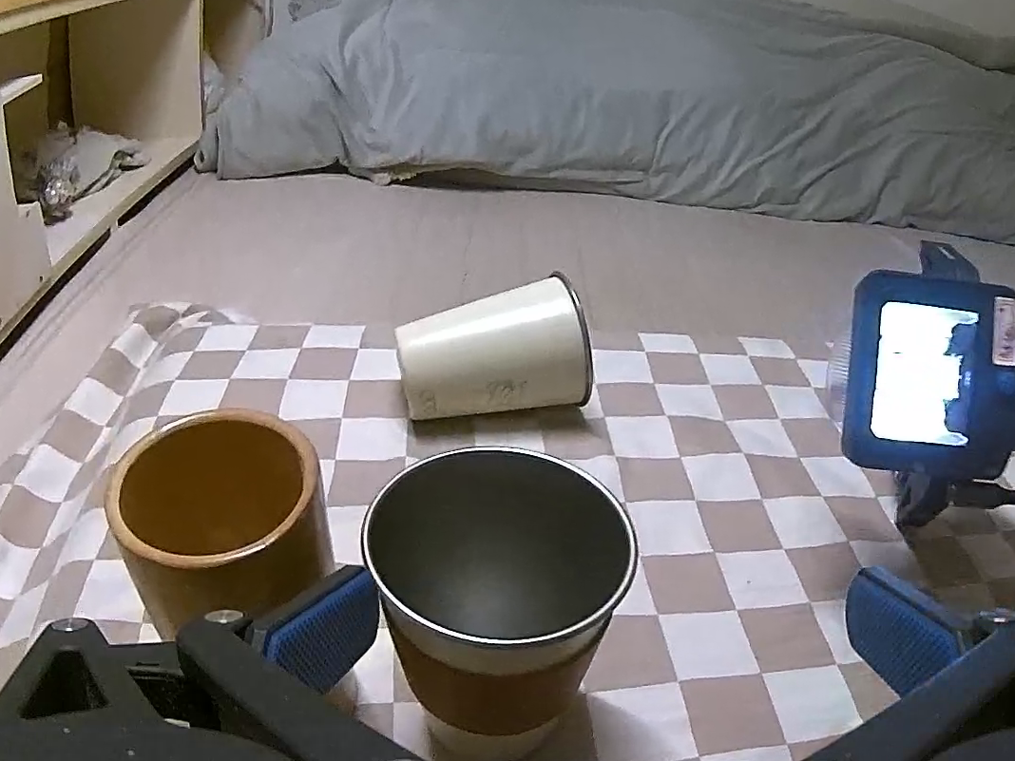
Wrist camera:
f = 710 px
Which direction word would guide someone correctly about where the brown ceramic cup seen at <220, 504> is relative to the cream metal cup seen at <496, 353>, left or right? left
If I flick the checkered cloth seen at <757, 475> sideways toward whichever left-or-right border of the image is farthest, does it go right or left? left
Counting the cream metal cup seen at <496, 353> and the brown ceramic cup seen at <220, 504>, how many lie further left in the image than the brown ceramic cup seen at <220, 504>: one or none? none
Would the lens need a longer focus distance for the cream metal cup seen at <496, 353> than for the brown ceramic cup seen at <220, 504>? yes
